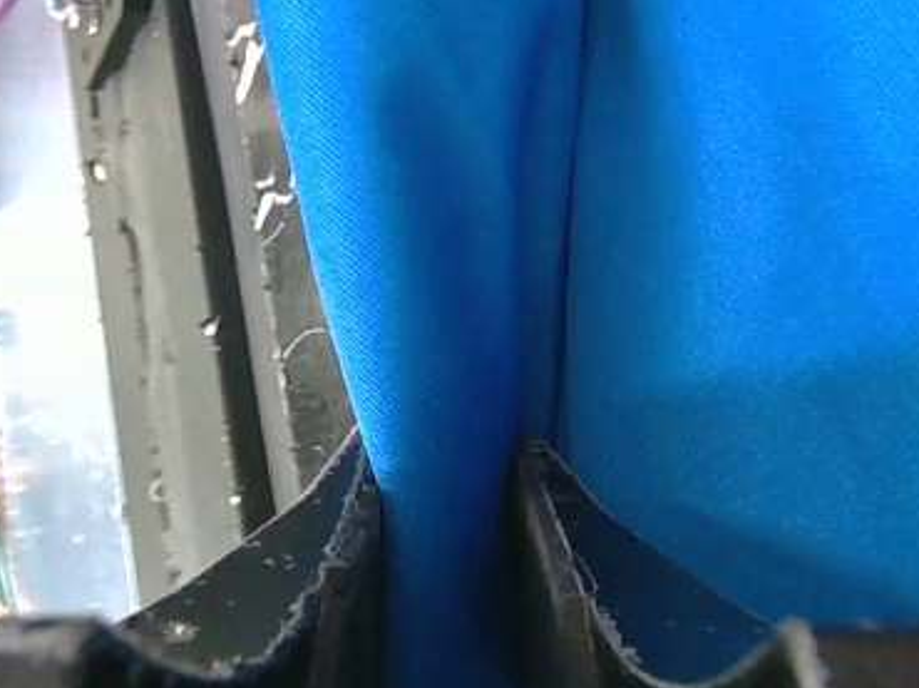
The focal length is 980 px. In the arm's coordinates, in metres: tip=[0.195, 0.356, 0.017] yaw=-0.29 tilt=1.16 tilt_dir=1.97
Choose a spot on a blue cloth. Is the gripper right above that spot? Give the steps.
Blue cloth: pixel (771, 142)
Where the gripper would land: (512, 444)
Offset right in the picture ≈ 0.051 m
Offset up in the picture ≈ 0.043 m
Picture right, in the arm's axes = (cos(yaw), sin(yaw)) = (cos(-0.29), sin(-0.29)) = (0.958, -0.286)
Picture up, in the arm's axes = (-sin(yaw), cos(yaw)) = (0.286, 0.958)
Move = offset right × picture right + offset up × picture up = 0.051 × (0.958, -0.286) + 0.043 × (0.286, 0.958) = (0.061, 0.027) m
Target = tip + move = (0.195, 0.356) + (0.061, 0.027) = (0.256, 0.383) m
Length of the move = √(0.061² + 0.027²) = 0.067 m
Lined up (within 0.02 m)? 0.067 ≥ 0.02, so no
